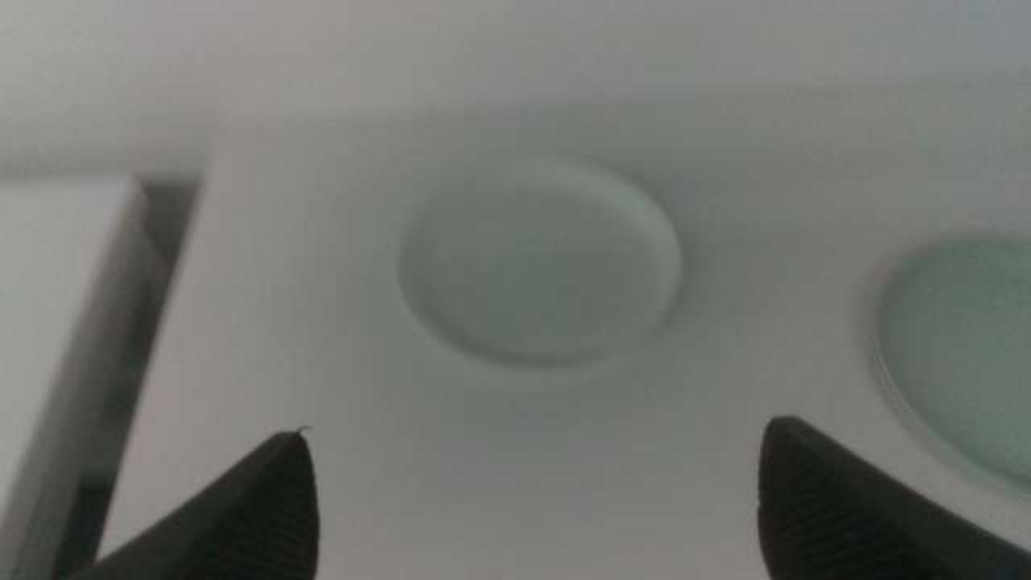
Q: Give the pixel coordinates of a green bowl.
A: (965, 363)
